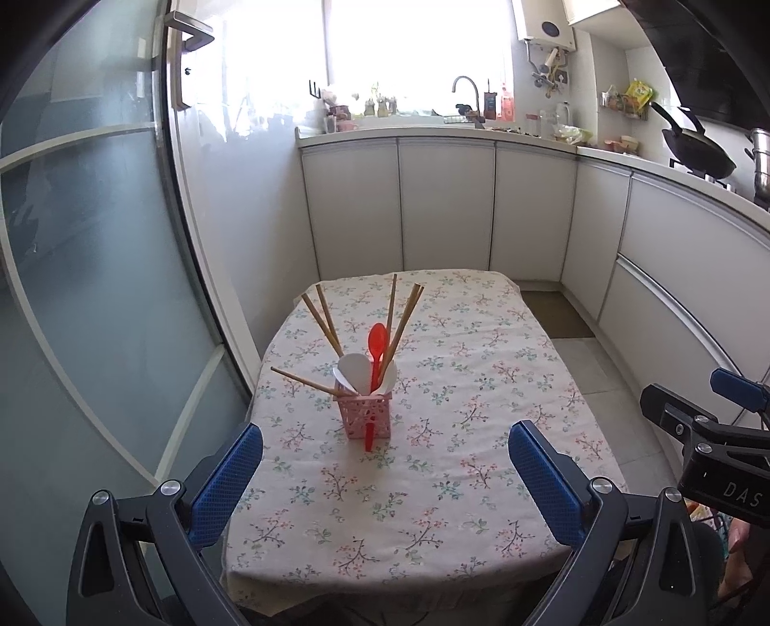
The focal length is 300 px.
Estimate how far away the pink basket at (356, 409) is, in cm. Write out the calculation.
Real size ~ 6.8 cm
Edges: (341, 416), (390, 415)
Size in pixels = sqrt((390 - 341)**2 + (416 - 415)**2) = 49 px
Distance = focal length * real size / size in pixels = 300 * 6.8 / 49 = 41.6 cm
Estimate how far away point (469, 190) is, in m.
1.089
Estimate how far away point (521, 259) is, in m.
1.259
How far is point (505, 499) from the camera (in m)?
0.337
